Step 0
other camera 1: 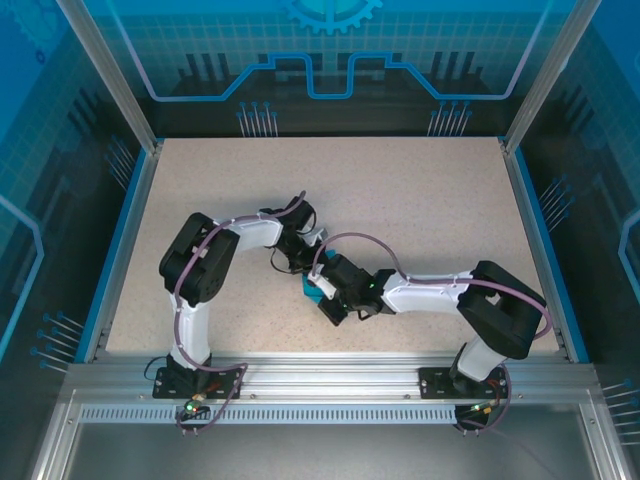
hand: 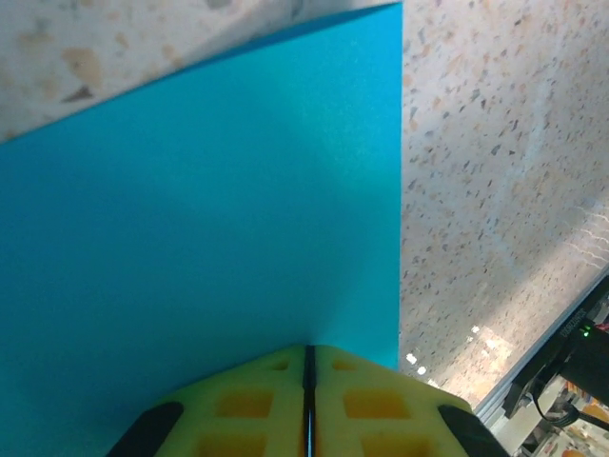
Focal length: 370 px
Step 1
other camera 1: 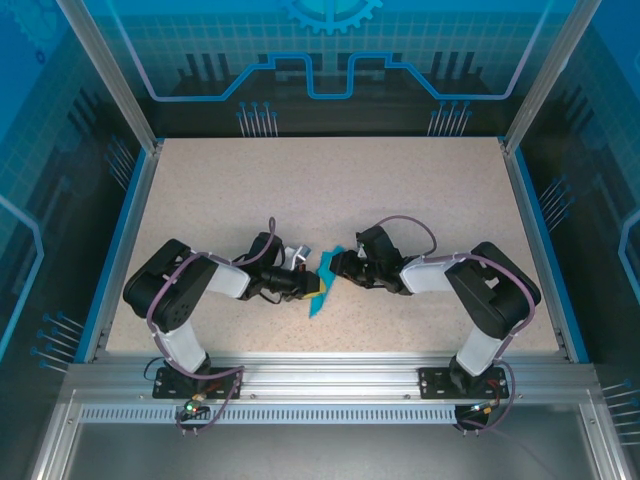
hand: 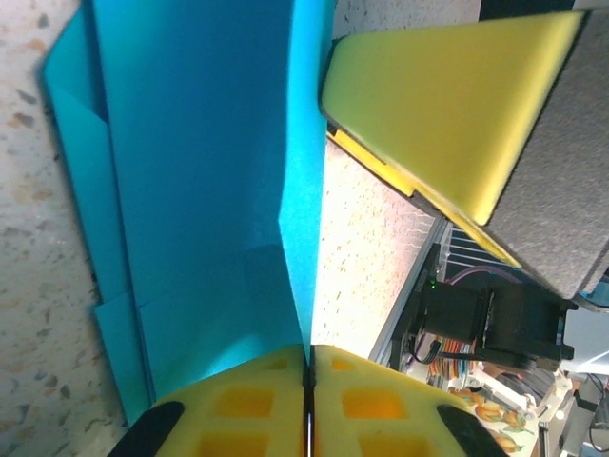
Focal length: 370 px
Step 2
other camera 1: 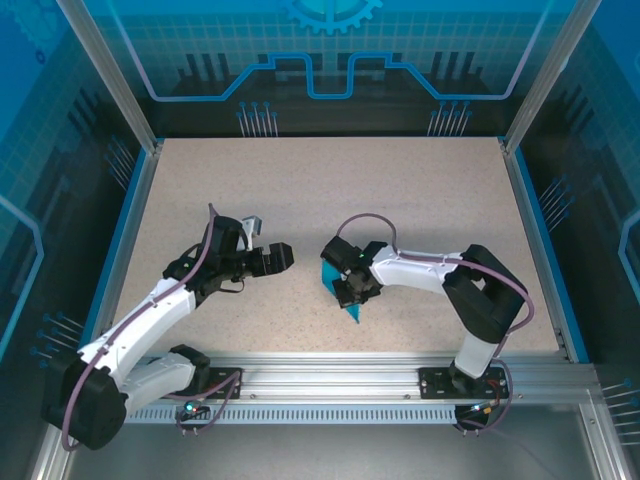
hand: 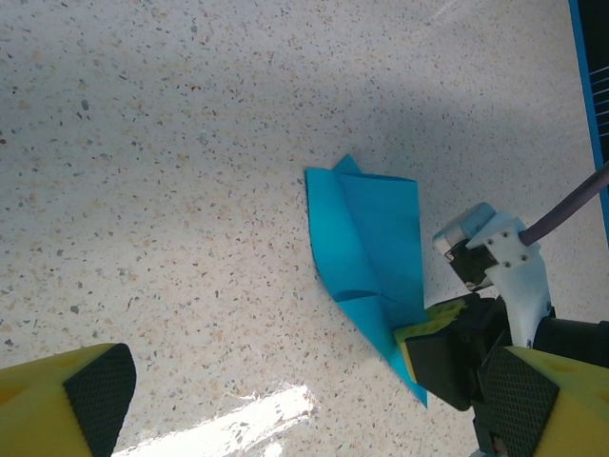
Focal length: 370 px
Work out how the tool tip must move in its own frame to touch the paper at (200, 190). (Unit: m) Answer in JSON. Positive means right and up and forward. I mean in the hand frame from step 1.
{"right_m": -0.024, "up_m": 0.043, "forward_m": 0.008}
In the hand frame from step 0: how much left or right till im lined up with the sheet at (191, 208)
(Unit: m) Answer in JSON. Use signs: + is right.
{"right_m": -0.018}
